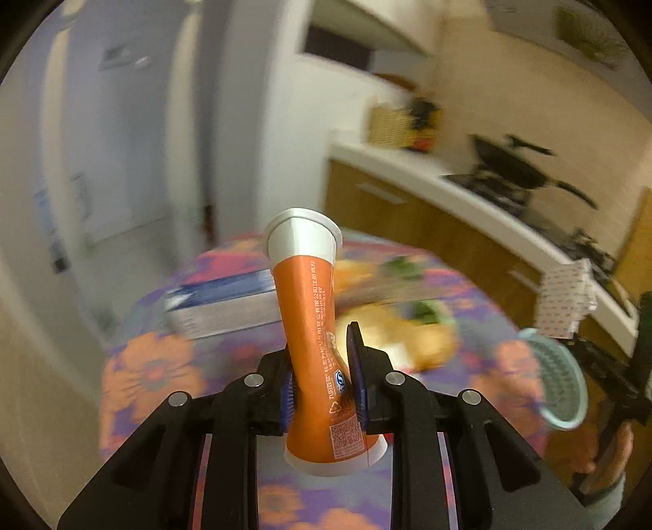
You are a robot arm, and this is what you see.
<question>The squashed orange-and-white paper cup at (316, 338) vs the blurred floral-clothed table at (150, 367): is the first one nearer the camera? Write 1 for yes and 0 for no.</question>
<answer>1</answer>
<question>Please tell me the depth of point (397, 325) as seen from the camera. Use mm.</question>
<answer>250 millimetres.</answer>
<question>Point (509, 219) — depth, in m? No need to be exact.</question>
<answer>0.47 metres.</answer>
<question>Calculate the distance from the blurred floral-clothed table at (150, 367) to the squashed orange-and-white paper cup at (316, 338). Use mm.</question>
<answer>239 millimetres.</answer>
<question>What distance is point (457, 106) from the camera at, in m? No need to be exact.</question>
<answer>0.84 metres.</answer>
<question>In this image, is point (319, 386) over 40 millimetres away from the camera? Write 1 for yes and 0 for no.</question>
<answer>1</answer>
